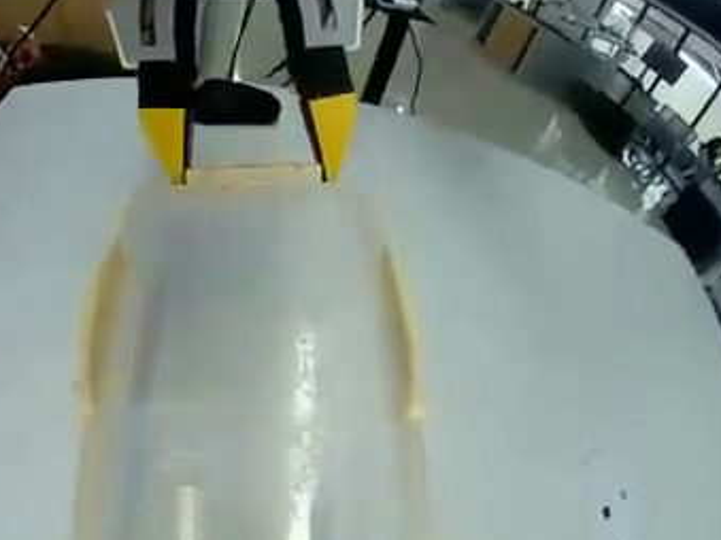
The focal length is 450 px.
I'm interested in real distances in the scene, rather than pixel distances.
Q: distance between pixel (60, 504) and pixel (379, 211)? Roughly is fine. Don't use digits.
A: thirty-four centimetres
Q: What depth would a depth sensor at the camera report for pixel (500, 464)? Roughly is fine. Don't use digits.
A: twenty-eight centimetres
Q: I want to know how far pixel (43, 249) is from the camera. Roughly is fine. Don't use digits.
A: twenty-seven centimetres
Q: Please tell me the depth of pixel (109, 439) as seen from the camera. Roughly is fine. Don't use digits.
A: twenty centimetres
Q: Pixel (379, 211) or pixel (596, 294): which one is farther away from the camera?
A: pixel (596, 294)
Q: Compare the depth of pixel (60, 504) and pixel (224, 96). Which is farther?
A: pixel (224, 96)
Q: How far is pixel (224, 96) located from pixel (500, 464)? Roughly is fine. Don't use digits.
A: forty-two centimetres
